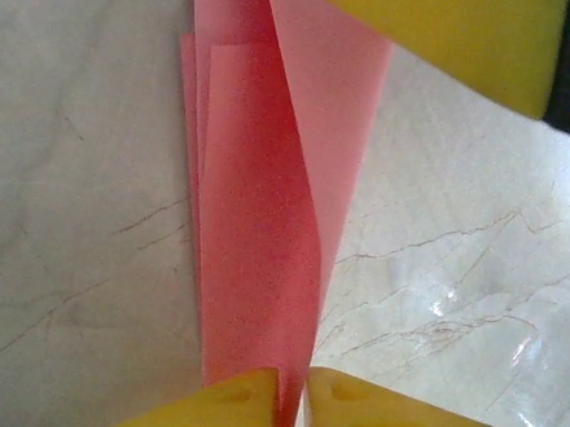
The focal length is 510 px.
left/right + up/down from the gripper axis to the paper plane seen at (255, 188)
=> Left: 0.6cm, up: 3.5cm.
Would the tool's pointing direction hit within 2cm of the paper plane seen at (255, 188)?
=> No.
